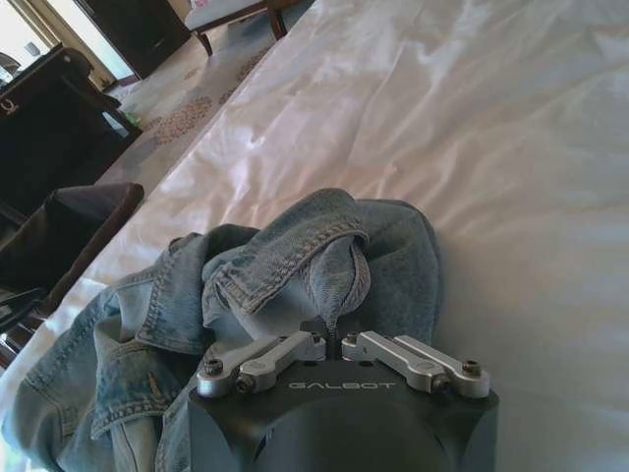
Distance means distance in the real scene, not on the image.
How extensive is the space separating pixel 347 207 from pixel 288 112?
1.761 ft

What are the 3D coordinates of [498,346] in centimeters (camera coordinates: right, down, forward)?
(16.7, 9.6, 33.8)

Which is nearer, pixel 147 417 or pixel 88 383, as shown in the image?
pixel 147 417

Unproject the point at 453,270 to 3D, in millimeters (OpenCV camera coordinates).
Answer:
(150, 34, 402)

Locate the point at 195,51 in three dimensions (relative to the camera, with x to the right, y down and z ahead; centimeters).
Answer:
(-128.9, -209.8, 429.6)

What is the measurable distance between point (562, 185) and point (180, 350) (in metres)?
0.426

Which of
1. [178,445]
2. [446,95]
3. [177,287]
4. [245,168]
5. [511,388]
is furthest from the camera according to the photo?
[245,168]

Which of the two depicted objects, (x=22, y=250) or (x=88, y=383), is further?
(x=22, y=250)

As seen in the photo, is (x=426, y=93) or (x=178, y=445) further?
(x=426, y=93)

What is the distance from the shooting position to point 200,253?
1.255ft

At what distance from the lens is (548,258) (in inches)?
14.25

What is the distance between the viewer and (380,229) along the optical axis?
305mm

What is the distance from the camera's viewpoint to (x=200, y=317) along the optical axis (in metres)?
0.375

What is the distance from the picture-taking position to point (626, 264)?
32.4 cm

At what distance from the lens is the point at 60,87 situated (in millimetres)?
2895

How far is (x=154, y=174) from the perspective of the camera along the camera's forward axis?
260.7cm

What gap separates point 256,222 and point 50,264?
0.748 m

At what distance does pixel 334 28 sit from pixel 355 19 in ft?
0.179

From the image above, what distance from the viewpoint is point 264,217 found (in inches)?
23.79

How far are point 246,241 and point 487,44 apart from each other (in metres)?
0.496

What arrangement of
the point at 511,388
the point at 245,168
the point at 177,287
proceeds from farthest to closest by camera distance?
1. the point at 245,168
2. the point at 177,287
3. the point at 511,388

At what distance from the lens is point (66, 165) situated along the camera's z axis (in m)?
3.098

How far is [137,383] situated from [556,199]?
449mm
